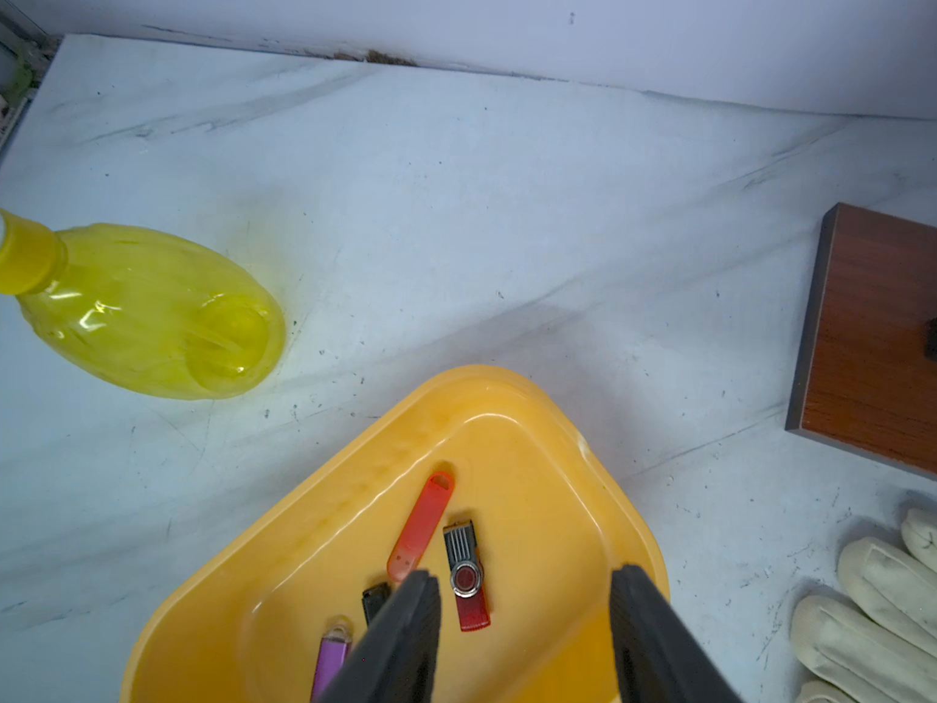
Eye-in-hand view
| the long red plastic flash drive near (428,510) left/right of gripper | left |
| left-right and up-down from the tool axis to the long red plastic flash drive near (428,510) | 0.059 m left and 0.103 m down |
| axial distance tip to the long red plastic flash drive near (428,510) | 0.123 m |
